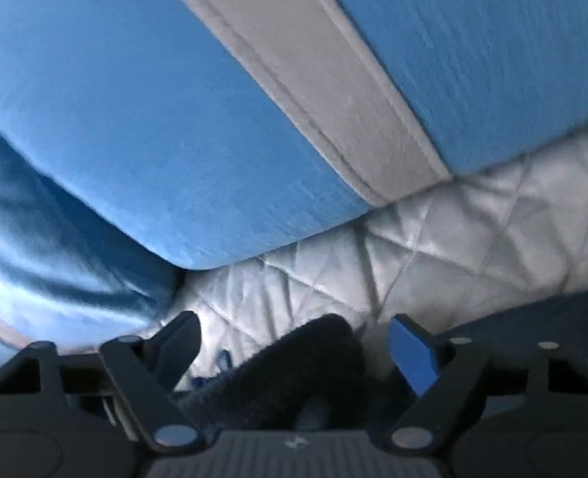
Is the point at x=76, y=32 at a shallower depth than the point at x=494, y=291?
Yes

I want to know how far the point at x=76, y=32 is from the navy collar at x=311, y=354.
16.5 cm

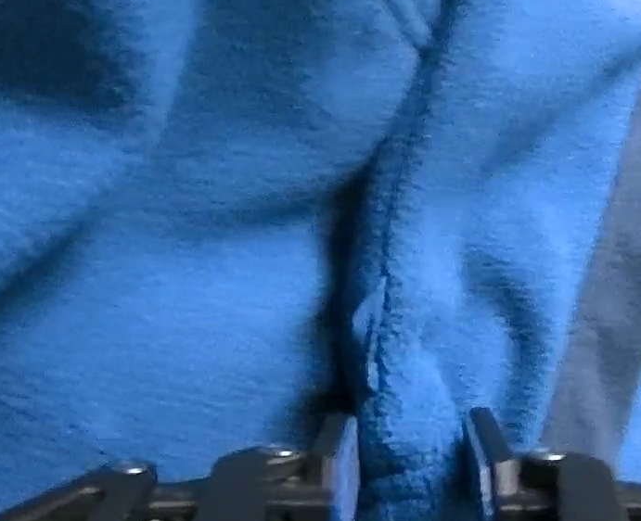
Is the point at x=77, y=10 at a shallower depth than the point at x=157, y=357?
Yes

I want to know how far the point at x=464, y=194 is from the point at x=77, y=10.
10.3 cm

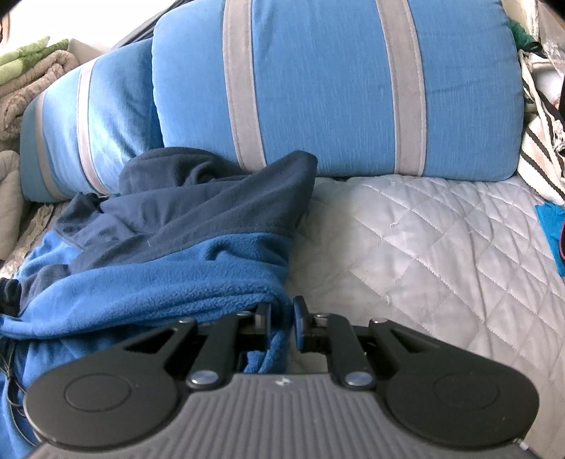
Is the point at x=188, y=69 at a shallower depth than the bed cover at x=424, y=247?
No

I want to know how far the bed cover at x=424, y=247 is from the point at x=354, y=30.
26.0 cm

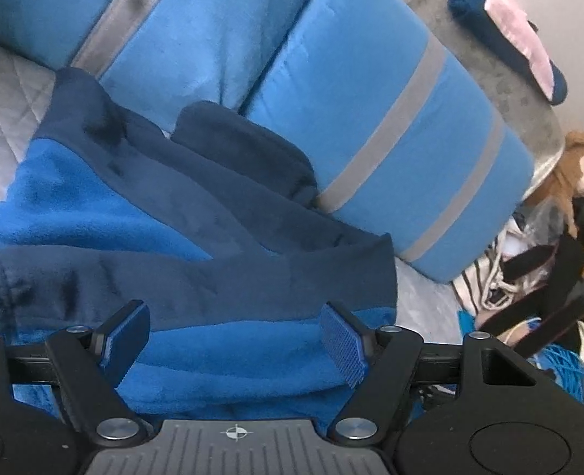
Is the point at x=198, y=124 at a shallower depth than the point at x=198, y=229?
No

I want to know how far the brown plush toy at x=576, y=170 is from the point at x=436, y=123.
68.3 cm

